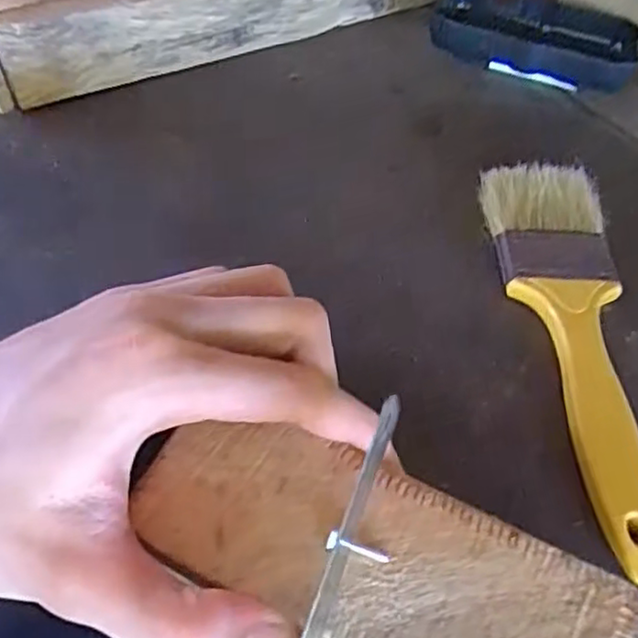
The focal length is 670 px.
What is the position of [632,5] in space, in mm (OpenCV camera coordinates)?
(171, -171, 368)

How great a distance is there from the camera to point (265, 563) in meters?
0.174

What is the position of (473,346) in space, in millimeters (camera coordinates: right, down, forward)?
(62, 11, 266)

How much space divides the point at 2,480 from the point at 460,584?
0.119m

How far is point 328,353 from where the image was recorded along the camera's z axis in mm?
202

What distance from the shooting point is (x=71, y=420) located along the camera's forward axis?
6.52 inches

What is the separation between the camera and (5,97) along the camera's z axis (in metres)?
0.322

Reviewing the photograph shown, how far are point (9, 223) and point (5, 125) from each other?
68 millimetres

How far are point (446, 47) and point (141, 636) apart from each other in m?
0.326

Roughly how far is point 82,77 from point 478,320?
227 mm

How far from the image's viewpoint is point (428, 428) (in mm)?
251

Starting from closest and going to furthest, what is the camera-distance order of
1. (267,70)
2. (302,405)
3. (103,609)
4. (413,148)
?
(103,609) < (302,405) < (413,148) < (267,70)

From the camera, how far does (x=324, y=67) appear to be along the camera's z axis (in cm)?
37.7

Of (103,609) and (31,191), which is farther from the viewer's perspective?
(31,191)

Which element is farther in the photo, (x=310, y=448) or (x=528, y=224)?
(x=528, y=224)

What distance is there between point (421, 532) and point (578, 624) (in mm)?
45

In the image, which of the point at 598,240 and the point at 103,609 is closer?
the point at 103,609

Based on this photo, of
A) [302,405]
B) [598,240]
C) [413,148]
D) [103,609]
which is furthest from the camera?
[413,148]

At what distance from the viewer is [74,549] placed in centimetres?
16.2

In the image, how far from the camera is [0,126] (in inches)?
12.66

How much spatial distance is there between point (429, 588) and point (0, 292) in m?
0.202

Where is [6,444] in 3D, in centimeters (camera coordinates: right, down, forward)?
(-7.8, 3.1, 16.5)

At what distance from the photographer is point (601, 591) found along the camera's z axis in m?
0.173
